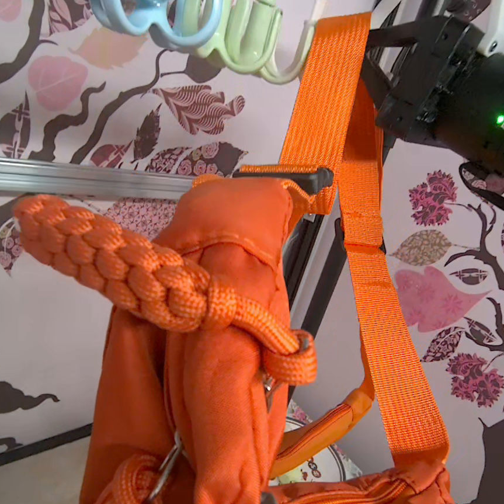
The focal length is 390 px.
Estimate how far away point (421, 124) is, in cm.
25.6
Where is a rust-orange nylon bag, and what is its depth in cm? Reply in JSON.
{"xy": [203, 311], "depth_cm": 8.6}
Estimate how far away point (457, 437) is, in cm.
68.9
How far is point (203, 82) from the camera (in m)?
0.561
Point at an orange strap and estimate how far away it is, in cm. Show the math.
Location: (332, 134)
Endpoints: (314, 37), (390, 450)
Span in pixels = √((390 - 314)² + (450 - 37)²) = 420 px
Real span ≈ 27.8 cm
Distance = focal length × real span / span in pixels = 390 × 27.8 / 420 = 25.8 cm
